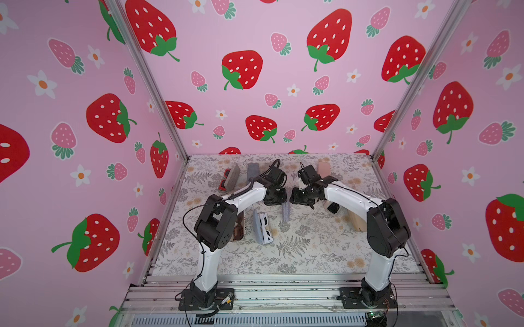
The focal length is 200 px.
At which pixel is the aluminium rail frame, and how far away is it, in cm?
(258, 300), 76.5 cm
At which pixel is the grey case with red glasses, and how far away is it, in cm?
(231, 177), 104.4 cm
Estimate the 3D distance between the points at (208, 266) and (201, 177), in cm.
64.2
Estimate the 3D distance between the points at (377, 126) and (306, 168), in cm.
60.5
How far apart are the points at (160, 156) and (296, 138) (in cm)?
74.2
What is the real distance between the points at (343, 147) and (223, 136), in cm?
73.1
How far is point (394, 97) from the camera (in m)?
0.98
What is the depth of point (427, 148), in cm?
85.6
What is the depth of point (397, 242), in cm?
51.1
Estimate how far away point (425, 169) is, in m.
0.87
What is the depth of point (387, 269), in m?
0.58
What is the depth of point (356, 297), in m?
0.75
